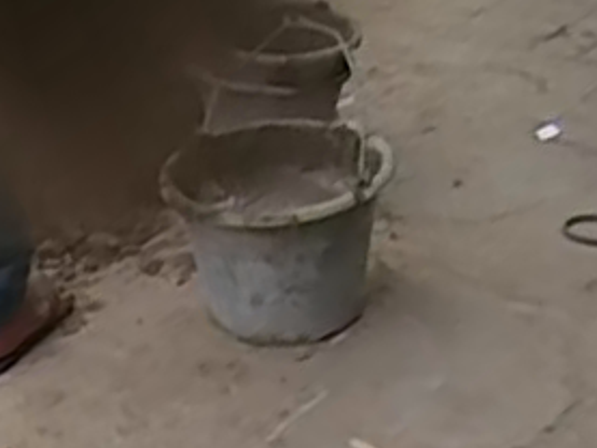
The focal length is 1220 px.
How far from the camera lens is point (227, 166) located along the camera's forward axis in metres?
1.54

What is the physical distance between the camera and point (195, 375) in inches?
55.80

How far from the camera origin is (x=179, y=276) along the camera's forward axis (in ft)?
5.31

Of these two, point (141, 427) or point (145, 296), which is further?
point (145, 296)

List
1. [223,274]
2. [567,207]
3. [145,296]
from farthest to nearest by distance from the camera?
[567,207] > [145,296] > [223,274]

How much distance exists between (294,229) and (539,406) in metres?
0.32

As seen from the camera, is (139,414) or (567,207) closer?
(139,414)

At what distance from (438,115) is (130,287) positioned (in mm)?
754

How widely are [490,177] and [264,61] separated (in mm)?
441

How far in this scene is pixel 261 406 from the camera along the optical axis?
1.36 meters

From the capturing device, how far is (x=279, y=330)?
57.09 inches

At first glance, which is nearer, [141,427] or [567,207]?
[141,427]

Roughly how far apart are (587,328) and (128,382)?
54.5cm

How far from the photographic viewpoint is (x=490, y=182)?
1955mm

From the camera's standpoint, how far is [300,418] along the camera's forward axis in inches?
52.16

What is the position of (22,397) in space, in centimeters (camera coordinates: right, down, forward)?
(-30.9, 19.5, 136.0)

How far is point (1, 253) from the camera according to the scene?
4.579 ft

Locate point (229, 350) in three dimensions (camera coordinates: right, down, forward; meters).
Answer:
(-0.082, 0.150, 1.460)

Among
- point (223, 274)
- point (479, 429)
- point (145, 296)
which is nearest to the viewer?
point (479, 429)

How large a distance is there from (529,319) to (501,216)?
1.312ft

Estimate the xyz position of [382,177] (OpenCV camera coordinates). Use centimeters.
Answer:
(9.4, -5.2, 138.6)

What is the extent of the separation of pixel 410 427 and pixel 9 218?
0.51 metres

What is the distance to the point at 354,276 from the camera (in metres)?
1.46
